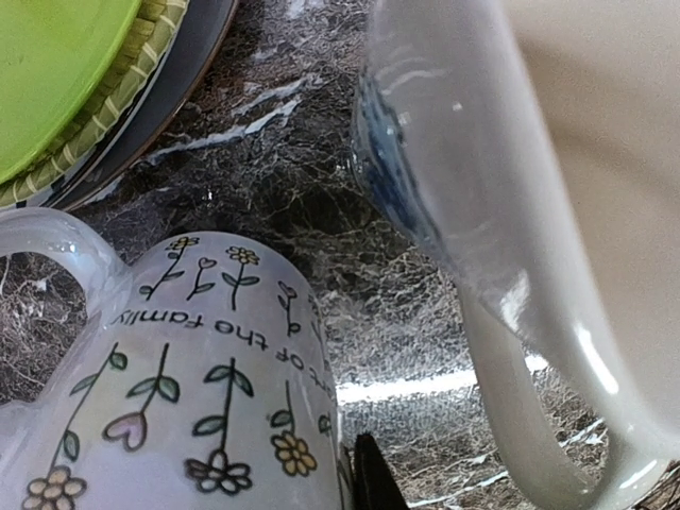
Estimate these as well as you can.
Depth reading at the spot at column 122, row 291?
9.0 centimeters.

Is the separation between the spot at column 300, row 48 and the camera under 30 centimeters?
Yes.

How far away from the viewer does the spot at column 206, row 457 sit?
4.8 centimeters.

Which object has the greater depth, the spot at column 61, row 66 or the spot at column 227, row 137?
The spot at column 227, row 137.

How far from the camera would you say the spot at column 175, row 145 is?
14.5 centimeters.

